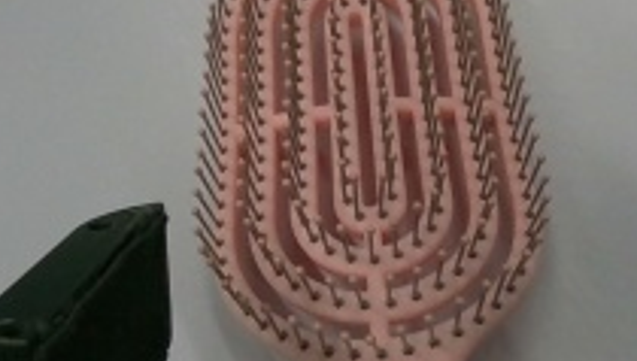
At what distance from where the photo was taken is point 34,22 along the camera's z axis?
7.54 inches

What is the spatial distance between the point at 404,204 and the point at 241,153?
1.62 inches

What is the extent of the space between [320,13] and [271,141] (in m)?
0.037

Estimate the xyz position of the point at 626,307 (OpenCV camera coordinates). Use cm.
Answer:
(6.4, 2.7, 13.4)

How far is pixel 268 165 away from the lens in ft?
0.475

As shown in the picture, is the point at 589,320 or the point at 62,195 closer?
the point at 589,320

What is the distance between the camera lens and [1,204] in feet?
0.543

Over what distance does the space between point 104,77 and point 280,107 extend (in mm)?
56

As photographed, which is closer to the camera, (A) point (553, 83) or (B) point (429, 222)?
(B) point (429, 222)

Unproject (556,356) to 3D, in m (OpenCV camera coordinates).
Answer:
(0.049, 0.036, 0.132)

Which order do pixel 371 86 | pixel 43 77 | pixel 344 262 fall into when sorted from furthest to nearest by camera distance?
pixel 43 77 → pixel 371 86 → pixel 344 262

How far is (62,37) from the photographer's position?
0.187 metres

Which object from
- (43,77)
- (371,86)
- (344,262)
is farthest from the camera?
(43,77)

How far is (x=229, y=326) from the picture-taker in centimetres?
14.4

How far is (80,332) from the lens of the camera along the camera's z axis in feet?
0.222

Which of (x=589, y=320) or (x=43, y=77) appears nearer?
(x=589, y=320)

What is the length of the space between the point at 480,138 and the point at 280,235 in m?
0.048

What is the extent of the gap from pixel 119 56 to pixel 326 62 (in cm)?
6.1

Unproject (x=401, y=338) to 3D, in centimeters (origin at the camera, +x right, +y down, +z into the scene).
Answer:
(1.5, 2.8, 11.8)

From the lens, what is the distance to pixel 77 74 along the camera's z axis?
18.1cm

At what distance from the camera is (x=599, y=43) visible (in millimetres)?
163

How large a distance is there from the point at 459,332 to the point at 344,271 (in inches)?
0.98

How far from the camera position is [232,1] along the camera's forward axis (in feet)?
0.555
